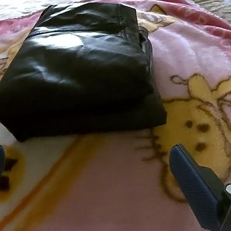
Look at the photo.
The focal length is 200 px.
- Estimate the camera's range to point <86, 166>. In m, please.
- about 0.222 m
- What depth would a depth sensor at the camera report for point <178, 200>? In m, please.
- about 0.179 m
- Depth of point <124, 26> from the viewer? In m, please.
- about 0.306 m
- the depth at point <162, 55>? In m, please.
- about 0.368 m
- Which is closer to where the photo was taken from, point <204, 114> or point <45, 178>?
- point <45, 178>
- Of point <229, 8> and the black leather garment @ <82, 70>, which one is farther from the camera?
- point <229, 8>
